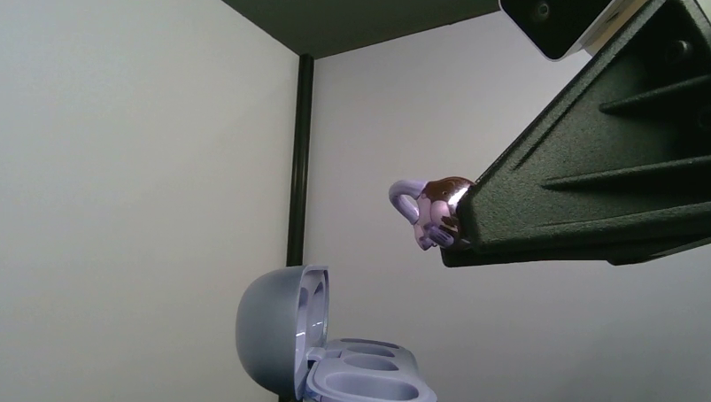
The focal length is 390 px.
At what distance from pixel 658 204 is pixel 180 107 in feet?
2.414

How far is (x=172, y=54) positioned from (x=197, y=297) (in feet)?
1.428

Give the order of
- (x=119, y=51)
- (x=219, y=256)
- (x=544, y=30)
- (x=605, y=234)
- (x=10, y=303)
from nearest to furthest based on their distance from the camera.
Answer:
(x=605, y=234) → (x=544, y=30) → (x=10, y=303) → (x=119, y=51) → (x=219, y=256)

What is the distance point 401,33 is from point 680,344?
0.771 m

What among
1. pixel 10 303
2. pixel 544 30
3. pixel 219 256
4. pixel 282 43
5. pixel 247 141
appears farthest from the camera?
pixel 282 43

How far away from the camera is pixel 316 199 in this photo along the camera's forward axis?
3.041 ft

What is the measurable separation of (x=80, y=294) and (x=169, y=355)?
7.25 inches

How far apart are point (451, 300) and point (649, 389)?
0.319 metres

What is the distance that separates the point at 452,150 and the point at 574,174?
2.261ft

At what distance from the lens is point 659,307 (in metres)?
0.557

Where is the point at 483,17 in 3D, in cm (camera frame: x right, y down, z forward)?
(25.6, -36.8, 76.8)

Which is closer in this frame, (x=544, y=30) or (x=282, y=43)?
(x=544, y=30)

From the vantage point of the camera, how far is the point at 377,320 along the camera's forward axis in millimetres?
792

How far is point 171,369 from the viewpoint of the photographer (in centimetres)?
65.4

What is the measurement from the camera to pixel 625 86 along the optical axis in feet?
0.323

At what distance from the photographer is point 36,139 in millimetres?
512

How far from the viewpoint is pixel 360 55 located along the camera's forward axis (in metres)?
0.925

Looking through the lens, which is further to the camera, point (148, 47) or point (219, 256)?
point (219, 256)

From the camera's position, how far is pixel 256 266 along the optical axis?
82.9 centimetres

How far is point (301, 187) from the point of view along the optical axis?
0.936 metres

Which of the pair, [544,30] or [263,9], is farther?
[263,9]

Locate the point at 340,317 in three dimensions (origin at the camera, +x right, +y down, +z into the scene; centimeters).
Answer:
(-3.3, 25.6, 84.1)

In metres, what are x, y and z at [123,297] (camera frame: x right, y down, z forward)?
(-0.358, 0.149, 0.595)
